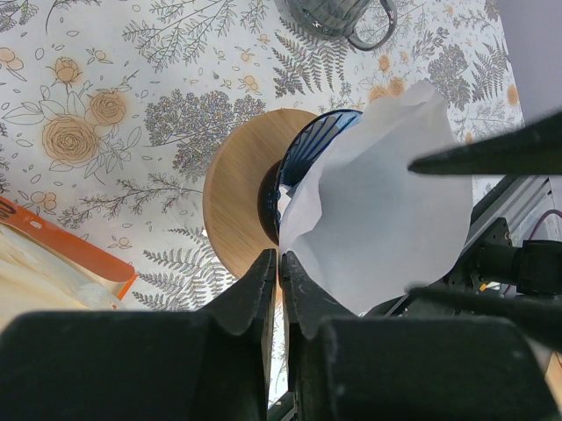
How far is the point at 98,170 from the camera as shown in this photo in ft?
0.94

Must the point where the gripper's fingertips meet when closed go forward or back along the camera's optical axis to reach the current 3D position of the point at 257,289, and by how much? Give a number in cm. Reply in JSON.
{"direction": "back", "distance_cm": 5.2}

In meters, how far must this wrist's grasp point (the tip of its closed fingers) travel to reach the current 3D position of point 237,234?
0.06

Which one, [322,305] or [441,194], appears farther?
[441,194]

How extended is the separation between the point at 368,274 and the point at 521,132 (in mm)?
92

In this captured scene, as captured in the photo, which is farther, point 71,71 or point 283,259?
point 71,71

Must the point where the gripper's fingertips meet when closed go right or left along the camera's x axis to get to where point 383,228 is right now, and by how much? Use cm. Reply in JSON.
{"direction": "right", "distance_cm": 5.7}

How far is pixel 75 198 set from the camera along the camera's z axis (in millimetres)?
279

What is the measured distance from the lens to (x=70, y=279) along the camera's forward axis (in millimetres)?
168

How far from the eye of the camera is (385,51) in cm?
46.3

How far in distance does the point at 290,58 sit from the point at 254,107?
7.7 centimetres

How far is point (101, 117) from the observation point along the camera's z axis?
0.942 feet

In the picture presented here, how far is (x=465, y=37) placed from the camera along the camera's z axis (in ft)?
1.85

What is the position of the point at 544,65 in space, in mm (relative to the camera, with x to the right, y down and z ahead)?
(490, -277, 632)

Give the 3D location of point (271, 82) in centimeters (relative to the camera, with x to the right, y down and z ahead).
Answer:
(-1.1, -14.4, 37.2)

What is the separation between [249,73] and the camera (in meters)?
0.36

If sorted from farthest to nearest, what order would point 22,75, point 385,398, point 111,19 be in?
point 111,19, point 22,75, point 385,398

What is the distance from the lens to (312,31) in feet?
1.24

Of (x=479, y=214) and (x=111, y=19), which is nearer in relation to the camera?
(x=111, y=19)

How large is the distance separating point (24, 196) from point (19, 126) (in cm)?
5.3

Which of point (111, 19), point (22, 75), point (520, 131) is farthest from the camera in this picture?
point (111, 19)

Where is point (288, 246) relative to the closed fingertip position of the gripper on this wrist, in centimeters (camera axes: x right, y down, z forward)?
(0.5, -0.5, -0.4)

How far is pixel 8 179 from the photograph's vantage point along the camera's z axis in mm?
255

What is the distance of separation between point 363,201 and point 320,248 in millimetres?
36

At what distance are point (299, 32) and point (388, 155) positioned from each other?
28.2 cm

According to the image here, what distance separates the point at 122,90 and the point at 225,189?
174 mm

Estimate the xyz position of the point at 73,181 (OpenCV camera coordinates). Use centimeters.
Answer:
(-17.1, -2.6, 27.8)
